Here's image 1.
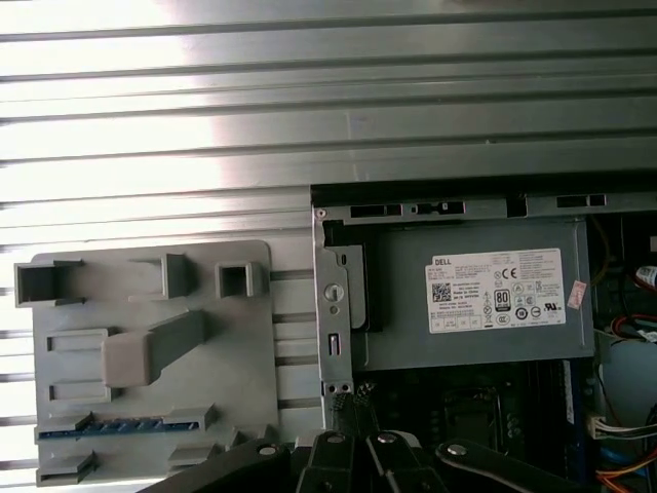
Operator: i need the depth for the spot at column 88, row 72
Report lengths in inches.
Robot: 15.0 in.
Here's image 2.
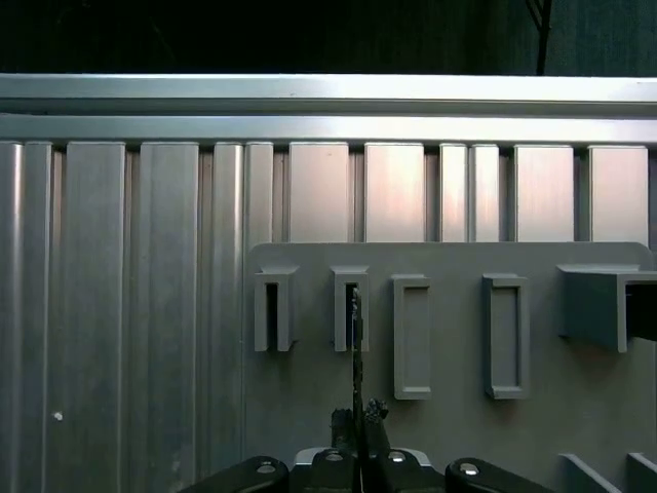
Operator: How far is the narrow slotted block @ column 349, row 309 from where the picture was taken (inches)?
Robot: 7.4 in.
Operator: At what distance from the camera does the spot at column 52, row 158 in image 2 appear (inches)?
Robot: 8.5 in.
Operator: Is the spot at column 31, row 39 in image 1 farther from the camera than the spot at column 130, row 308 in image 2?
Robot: Yes.
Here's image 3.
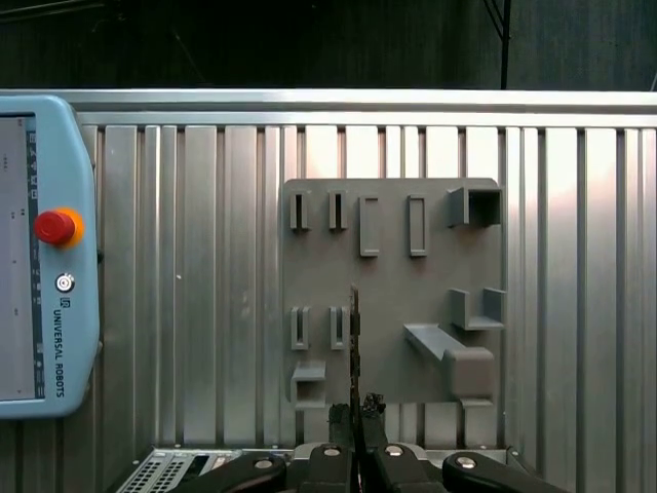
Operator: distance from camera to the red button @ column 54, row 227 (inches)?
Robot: 13.5 in.
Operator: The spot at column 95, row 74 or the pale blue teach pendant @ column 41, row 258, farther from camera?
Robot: The spot at column 95, row 74.
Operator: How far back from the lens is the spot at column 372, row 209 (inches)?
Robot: 15.1 in.
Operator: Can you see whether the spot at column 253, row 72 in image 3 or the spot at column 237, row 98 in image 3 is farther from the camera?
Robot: The spot at column 253, row 72 in image 3.
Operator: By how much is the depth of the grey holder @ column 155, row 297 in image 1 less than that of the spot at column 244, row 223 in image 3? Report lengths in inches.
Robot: 2.4 in.
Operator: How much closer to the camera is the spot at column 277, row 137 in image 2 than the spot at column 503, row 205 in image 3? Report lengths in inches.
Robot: 5.6 in.
